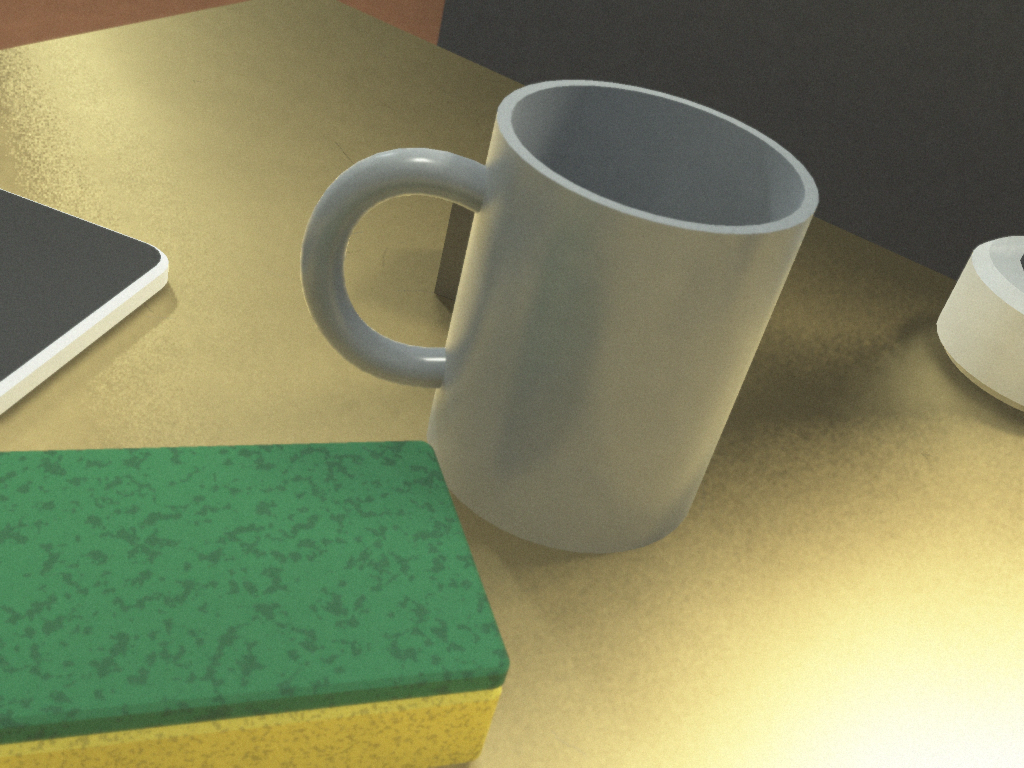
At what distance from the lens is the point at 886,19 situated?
534 millimetres

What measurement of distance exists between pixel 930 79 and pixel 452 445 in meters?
0.382

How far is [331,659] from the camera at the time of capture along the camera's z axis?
7.27 inches

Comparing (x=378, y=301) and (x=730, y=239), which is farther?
(x=378, y=301)

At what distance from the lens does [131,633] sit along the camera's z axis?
18.0 centimetres

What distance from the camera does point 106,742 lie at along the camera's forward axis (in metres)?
0.172

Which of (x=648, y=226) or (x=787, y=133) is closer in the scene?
(x=648, y=226)

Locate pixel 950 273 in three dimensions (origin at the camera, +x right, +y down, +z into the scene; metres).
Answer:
(0.224, -0.056, 0.566)

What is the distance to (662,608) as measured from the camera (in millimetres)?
251

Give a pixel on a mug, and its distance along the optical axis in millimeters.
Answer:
[582, 303], 223 millimeters

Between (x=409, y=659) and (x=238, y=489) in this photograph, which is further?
(x=238, y=489)

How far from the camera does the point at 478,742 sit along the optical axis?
0.202 metres

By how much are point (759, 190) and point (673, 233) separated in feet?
0.192

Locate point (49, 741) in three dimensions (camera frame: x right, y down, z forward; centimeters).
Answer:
(-7.1, 5.5, 17.0)

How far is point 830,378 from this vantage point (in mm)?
348

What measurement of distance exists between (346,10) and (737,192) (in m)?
0.316

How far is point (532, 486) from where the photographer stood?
25.0 cm

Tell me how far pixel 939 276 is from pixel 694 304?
9.60 inches
